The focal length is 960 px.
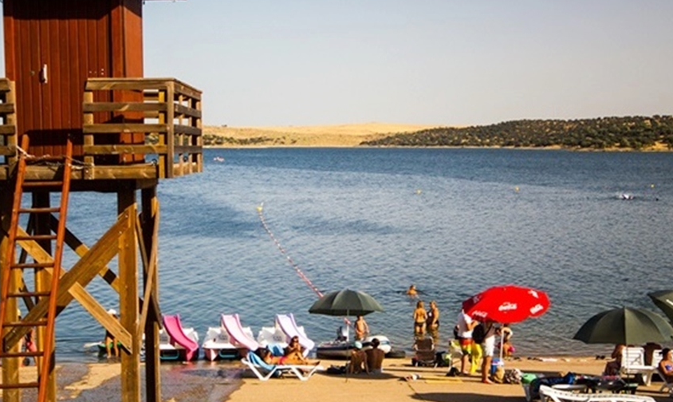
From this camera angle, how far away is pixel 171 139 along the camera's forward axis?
1175 centimetres

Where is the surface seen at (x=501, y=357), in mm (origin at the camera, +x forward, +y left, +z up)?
(21708, -3697, -3519)

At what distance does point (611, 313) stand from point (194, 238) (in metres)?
40.6

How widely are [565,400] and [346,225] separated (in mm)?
47512

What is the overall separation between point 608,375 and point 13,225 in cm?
1295

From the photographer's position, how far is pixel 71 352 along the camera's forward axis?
26440 millimetres

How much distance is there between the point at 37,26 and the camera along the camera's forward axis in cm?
1237

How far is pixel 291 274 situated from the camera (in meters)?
42.9

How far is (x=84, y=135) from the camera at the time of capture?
11.6 m

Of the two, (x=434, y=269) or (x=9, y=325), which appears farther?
(x=434, y=269)

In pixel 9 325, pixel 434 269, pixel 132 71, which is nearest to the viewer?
pixel 9 325

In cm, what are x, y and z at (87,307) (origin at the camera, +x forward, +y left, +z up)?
(1167, 306, -131)

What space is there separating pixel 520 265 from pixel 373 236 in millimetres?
13266

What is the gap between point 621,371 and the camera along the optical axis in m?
19.9

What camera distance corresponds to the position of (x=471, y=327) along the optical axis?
2235 cm

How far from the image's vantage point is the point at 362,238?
57182mm

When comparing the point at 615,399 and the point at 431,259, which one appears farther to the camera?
the point at 431,259

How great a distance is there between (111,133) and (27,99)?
49.0 inches

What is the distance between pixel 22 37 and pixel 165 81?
225 cm

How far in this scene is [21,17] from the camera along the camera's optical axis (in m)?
12.4

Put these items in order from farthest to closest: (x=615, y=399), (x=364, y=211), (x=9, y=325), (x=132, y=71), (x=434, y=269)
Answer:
(x=364, y=211) > (x=434, y=269) > (x=615, y=399) > (x=132, y=71) > (x=9, y=325)

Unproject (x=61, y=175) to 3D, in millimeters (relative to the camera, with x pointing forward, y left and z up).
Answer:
(11745, 3415, 320)

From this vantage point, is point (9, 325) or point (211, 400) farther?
point (211, 400)
